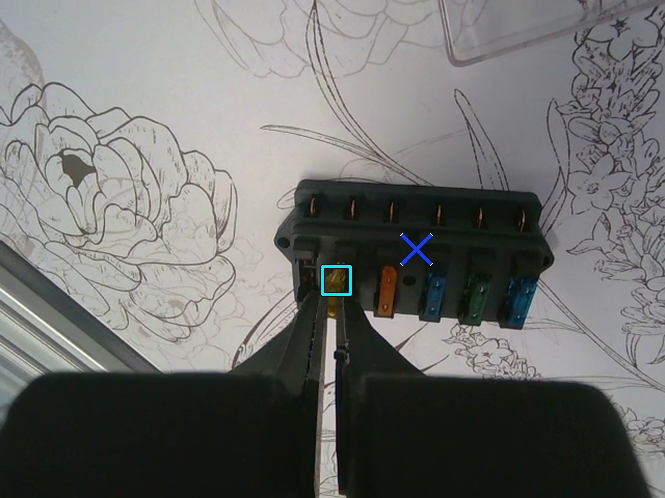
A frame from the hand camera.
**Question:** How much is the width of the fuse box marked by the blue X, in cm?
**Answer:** 4.9

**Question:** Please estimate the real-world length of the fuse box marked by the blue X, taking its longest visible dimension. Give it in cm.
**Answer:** 10.7

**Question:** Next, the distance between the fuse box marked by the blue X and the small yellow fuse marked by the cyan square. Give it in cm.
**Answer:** 3.1

